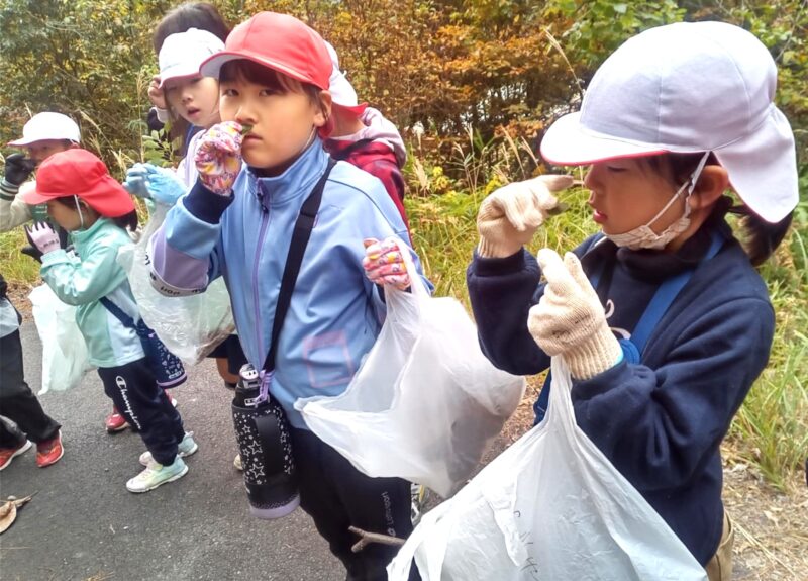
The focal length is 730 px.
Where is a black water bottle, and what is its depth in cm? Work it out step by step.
Position in the image: (265, 449)
Endpoints: (246, 364), (279, 517)
Size in the image = √((279 - 246)² + (517 - 364)²) = 157 px
Real size ≈ 23.6 cm
Depth = focal length · real size / size in the image = 730 · 23.6 / 157 = 109.7 cm
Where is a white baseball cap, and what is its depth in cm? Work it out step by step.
Position in the image: (688, 111)
Endpoints: (587, 91), (791, 131)
Size in the image = √((791 - 587)² + (131 - 91)²) = 208 px
Real size ≈ 21.7 cm
Depth = focal length · real size / size in the image = 730 · 21.7 / 208 = 76.2 cm
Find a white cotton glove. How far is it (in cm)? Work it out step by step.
Position in the image: (572, 318)
Endpoints: (544, 249), (594, 376)
Size in the image = √((594 - 544)² + (376 - 249)²) = 136 px
Real size ≈ 13.8 cm
Depth = focal length · real size / size in the image = 730 · 13.8 / 136 = 74.1 cm
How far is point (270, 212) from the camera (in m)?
1.076
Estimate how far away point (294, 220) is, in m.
1.055
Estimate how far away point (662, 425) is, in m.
0.744
